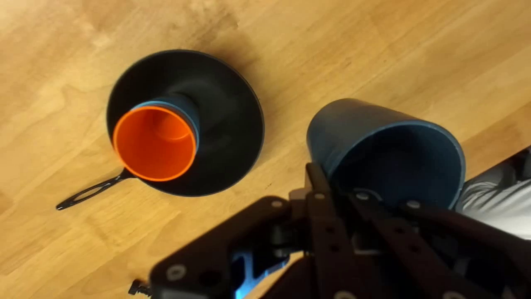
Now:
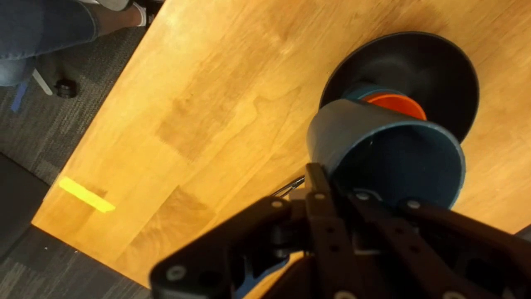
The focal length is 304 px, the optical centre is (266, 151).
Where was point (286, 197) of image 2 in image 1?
[96, 196]
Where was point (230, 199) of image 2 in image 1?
[32, 190]
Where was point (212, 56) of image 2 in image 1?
[13, 28]
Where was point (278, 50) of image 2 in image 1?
[91, 39]
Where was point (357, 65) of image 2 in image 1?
[171, 75]
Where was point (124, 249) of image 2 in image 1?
out of view
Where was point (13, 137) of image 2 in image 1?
out of view
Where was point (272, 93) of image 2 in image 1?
[84, 84]
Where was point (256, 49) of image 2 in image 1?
[66, 33]
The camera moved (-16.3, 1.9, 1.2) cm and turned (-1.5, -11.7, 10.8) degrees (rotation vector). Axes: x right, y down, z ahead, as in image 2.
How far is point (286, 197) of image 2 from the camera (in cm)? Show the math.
Same point in image 1: (96, 196)
Lens distortion: small
Without the rotation = (96, 196) rotated by (1.5, 11.7, -10.8) degrees = (180, 207)
Disparity in x = 180 - 286 = -106 px
Pixels from centre = 180 - 266 = -86 px
Depth = (focal length · move right - pixels from centre · move ahead) / disparity = (304 · (-16.3) - (-86) · 1.2) / (-106) = (-4955.2 - (-103.2)) / (-106) = -4852 / (-106) = 45.8 cm
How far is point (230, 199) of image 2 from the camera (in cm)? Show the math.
Same point in image 1: (32, 190)
Lens distortion: small
Without the rotation = (32, 190) rotated by (1.5, 11.7, -10.8) degrees = (128, 210)
Disparity in x = 128 - 230 = -102 px
Pixels from centre = 128 - 266 = -138 px
Depth = (focal length · move right - pixels from centre · move ahead) / disparity = (304 · (-16.3) - (-138) · 1.2) / (-102) = (-4955.2 - (-165.6)) / (-102) = -4789.6 / (-102) = 47.0 cm
